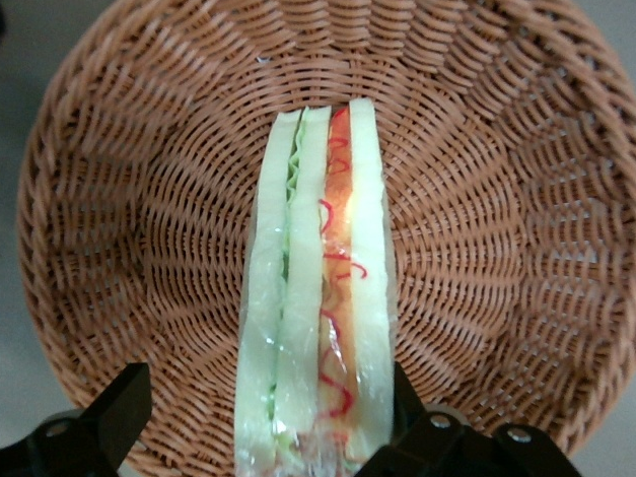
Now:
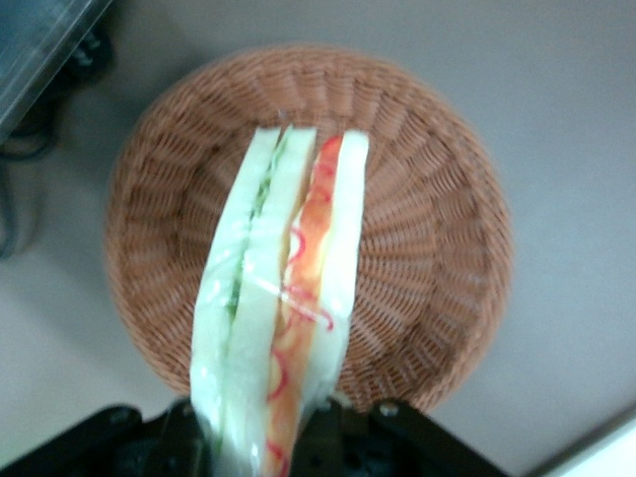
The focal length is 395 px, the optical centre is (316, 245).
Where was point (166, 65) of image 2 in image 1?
[81, 19]
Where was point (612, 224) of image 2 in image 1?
out of view
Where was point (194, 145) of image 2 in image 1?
[136, 125]
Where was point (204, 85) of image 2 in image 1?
[130, 13]
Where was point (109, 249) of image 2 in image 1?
[32, 302]
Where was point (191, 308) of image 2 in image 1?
[177, 363]
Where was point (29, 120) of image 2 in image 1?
out of view
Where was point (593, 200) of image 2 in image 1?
out of view
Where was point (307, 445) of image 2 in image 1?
on the gripper
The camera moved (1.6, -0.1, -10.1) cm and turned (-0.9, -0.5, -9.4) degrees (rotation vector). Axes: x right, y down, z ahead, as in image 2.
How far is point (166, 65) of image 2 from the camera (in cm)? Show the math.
Same point in image 1: (81, 19)
Lens distortion: small
With the camera's turn undone = (81, 19) rotated by (0.9, 0.5, 9.4) degrees = (124, -24)
Disparity in y = -24 - 65 = -89 px
Pixels from centre = -24 - 245 = -269 px
Depth = (focal length * move down - pixels from centre * move ahead) / disparity = (395 * (-0.1) - (-269) * (-10.1)) / (-89) = (-39.5 - 2716.9) / (-89) = -2756.4 / (-89) = 31.0 cm
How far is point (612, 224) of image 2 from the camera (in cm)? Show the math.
Same point in image 1: out of view, so can't triangulate
Depth ~ 29.9 cm
